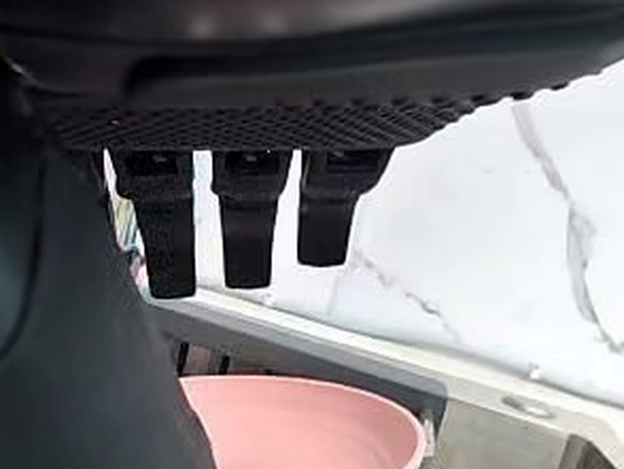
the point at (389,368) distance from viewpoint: 403 millimetres
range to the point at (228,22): 54 millimetres
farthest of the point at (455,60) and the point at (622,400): The point at (622,400)
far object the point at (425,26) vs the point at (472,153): The point at (472,153)
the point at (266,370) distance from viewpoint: 416 millimetres
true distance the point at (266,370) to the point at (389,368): 77 millimetres
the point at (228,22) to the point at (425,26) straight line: 18 millimetres
